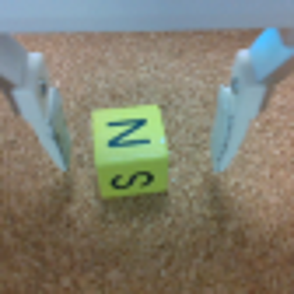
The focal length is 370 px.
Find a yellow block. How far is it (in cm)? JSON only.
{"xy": [131, 152], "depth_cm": 17.2}
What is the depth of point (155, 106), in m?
0.188
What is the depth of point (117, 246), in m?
0.183
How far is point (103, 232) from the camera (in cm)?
18.7
